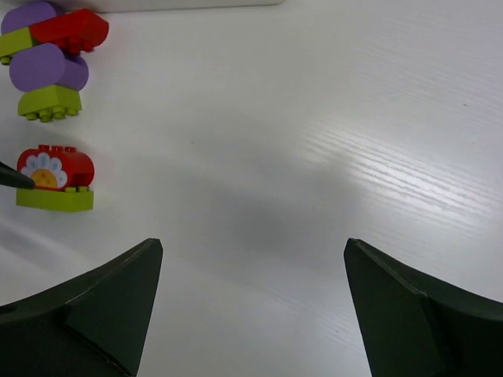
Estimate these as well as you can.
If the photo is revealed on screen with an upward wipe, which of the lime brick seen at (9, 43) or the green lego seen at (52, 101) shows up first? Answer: the green lego
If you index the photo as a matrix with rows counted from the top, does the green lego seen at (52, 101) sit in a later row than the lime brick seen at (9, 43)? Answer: yes
